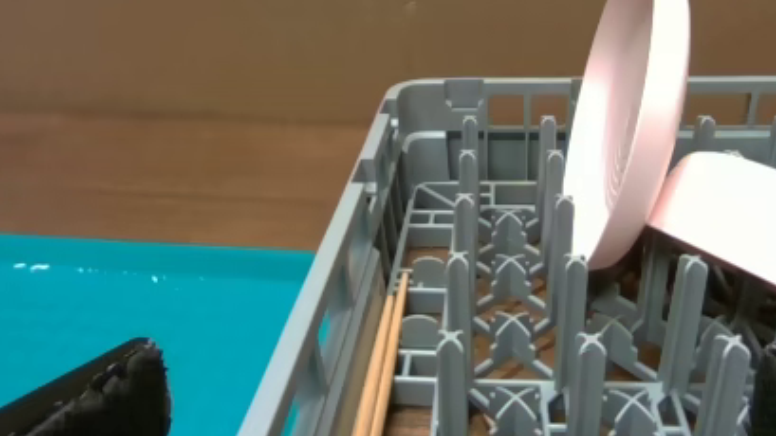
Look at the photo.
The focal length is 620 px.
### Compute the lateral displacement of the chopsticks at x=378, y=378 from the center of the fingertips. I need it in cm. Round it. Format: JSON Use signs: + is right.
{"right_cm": -4}

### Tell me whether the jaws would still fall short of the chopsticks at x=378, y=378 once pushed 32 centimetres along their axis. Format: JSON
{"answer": false}

